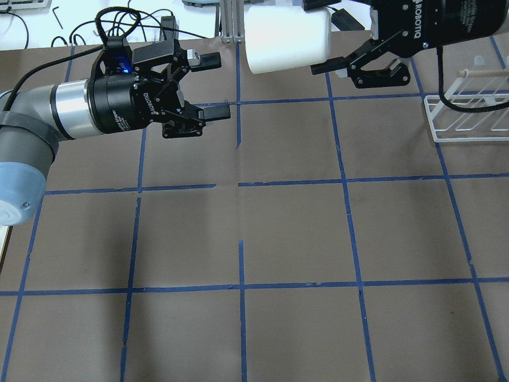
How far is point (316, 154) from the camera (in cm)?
90.6
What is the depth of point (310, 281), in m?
0.78
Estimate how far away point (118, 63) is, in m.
0.52
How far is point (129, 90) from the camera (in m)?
0.46
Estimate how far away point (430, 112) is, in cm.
91.7
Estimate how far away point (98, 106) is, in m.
0.47
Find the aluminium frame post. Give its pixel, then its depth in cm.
(231, 12), 97.3 cm
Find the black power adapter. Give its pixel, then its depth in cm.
(342, 19), 115.7 cm
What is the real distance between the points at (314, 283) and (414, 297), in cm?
20.2
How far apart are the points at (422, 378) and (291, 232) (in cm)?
36.9
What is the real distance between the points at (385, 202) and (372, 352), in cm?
32.3
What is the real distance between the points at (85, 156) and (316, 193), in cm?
58.3
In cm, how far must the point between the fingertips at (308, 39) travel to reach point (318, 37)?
2.1
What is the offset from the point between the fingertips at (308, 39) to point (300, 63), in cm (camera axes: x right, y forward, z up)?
-0.8, 0.3, -2.6
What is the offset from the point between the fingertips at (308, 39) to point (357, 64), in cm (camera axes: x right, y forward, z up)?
5.4, -0.1, -2.8
